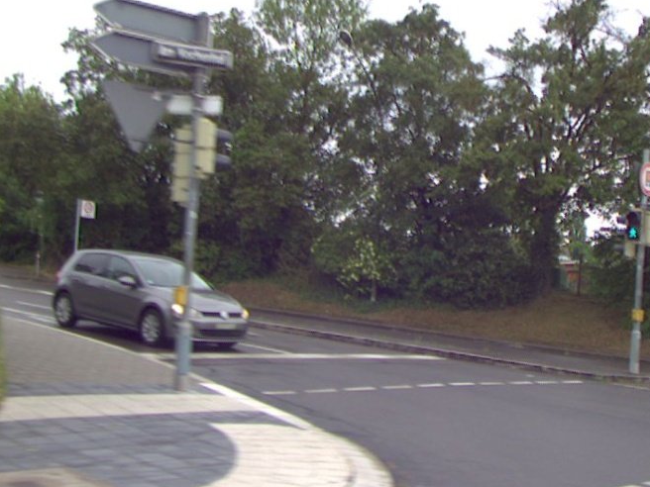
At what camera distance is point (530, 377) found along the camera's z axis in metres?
15.8

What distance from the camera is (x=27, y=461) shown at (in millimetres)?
7175

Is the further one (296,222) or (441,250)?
(296,222)

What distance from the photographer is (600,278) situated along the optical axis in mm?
29964

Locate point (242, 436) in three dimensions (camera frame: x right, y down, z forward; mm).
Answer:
(-734, 1652, 8661)

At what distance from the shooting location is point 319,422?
997 cm

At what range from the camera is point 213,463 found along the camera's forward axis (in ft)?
24.6

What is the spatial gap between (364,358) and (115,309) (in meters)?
4.34

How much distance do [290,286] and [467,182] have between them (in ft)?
25.6

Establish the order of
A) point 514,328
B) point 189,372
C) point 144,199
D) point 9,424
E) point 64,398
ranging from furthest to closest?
1. point 144,199
2. point 514,328
3. point 189,372
4. point 64,398
5. point 9,424

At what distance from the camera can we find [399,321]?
31594 mm

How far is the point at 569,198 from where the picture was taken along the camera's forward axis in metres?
33.7

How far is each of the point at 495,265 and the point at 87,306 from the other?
17406 mm

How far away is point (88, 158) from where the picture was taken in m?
37.3

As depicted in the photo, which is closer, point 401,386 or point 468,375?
point 401,386

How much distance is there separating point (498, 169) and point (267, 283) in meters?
10.4

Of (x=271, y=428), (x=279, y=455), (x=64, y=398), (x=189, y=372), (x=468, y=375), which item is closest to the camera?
(x=279, y=455)

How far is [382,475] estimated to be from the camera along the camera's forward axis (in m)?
7.50

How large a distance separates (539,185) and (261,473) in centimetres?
2641

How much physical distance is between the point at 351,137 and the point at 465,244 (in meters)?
6.39

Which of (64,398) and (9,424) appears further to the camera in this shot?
(64,398)

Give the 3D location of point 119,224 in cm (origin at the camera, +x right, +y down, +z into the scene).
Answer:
(-780, -67, 3762)

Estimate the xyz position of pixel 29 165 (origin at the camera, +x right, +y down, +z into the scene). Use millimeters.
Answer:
(-10967, -2756, 37019)
